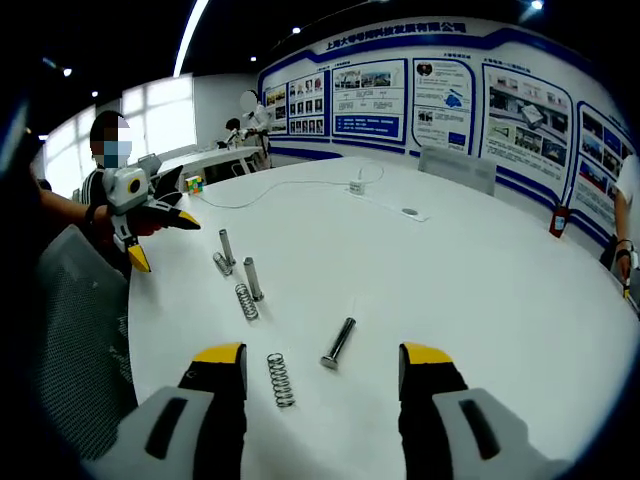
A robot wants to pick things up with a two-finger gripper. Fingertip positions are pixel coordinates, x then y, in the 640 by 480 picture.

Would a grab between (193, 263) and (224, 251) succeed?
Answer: No

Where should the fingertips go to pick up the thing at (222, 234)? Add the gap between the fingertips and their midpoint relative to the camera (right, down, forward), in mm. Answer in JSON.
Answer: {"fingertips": [[211, 254], [241, 243]], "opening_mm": 51, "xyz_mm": [-145, 3, 292]}

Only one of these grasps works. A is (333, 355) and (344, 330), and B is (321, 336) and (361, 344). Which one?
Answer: B

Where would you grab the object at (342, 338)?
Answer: [[325, 337], [355, 347]]

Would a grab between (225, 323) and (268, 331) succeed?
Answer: No

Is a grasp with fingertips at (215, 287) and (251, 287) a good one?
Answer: No

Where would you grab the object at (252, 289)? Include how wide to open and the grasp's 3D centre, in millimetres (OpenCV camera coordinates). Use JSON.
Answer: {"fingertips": [[234, 284], [272, 282]], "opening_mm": 46, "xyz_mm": [-81, 42, 230]}

